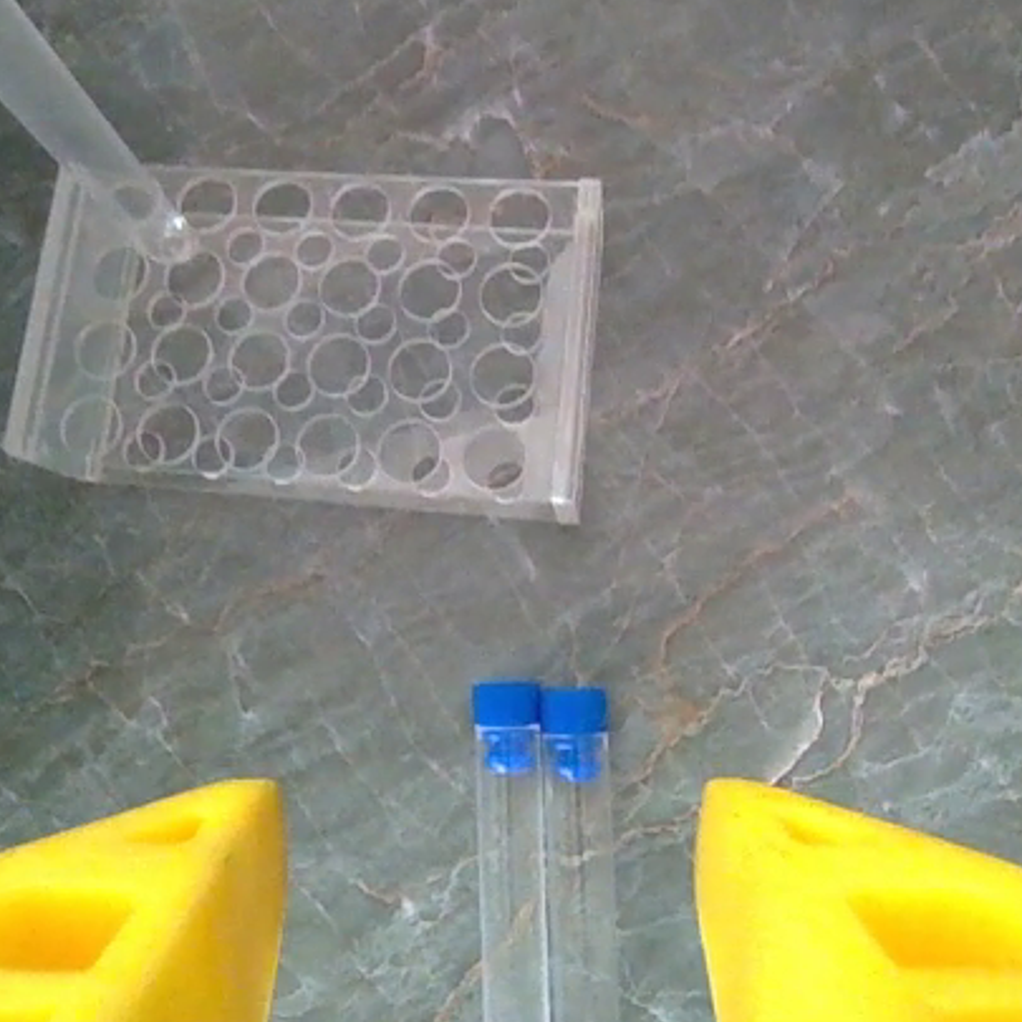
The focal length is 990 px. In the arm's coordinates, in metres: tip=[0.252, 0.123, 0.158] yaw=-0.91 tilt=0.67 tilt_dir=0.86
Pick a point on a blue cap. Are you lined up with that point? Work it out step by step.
Blue cap: at (505, 705)
Going straight down, the gripper lands at: (582, 730)
Gap right in the picture ≈ -0.018 m
Gap up in the picture ≈ 0.005 m
Picture right, in the arm's axes = (cos(yaw), sin(yaw)) = (cos(-0.91), sin(-0.91)) = (0.614, -0.790)
Picture up, in the arm's axes = (-sin(yaw), cos(yaw)) = (0.790, 0.614)
Move = gap right × picture right + gap up × picture up = -0.018 × (0.614, -0.790) + 0.005 × (0.790, 0.614) = (-0.007, 0.017) m
Goal = tip + move = (0.252, 0.123) + (-0.007, 0.017) = (0.245, 0.140) m
Length of the move = √((-0.007)² + 0.017²) = 0.018 m
Lined up (within 0.02 m)? 0.018 < 0.02, so yes
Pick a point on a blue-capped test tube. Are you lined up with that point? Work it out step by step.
Blue-capped test tube: at (511, 803)
Going straight down, the gripper lands at: (582, 730)
Gap right in the picture ≈ -0.018 m
Gap up in the picture ≈ -0.018 m
Picture right, in the arm's axes = (cos(yaw), sin(yaw)) = (cos(-0.91), sin(-0.91)) = (0.614, -0.790)
Picture up, in the arm's axes = (-sin(yaw), cos(yaw)) = (0.790, 0.614)
Move = gap right × picture right + gap up × picture up = -0.018 × (0.614, -0.790) + (-0.018) × (0.790, 0.614) = (-0.025, 0.003) m
Goal = tip + move = (0.252, 0.123) + (-0.025, 0.003) = (0.227, 0.126) m
Length of the move = √((-0.025)² + 0.003²) = 0.025 m
Lined up (within 0.02 m)? 0.025 ≥ 0.02, so no
